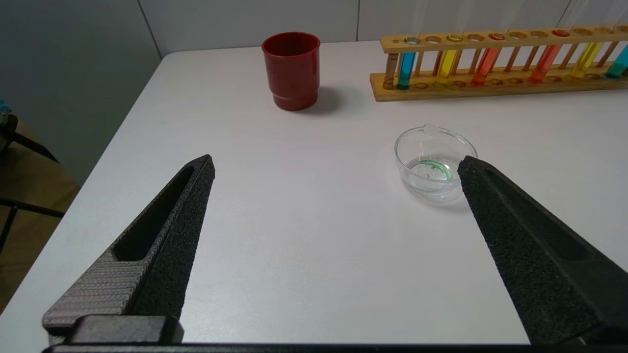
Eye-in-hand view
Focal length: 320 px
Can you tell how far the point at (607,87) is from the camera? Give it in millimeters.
Approximately 482 mm.
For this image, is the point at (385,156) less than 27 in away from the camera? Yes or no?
Yes.
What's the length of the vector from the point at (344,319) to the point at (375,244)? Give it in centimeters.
8.1 cm
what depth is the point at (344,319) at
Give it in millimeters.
It's 273 mm away.
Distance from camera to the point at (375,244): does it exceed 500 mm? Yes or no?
No.
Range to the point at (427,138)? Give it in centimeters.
39.2 cm from the camera.
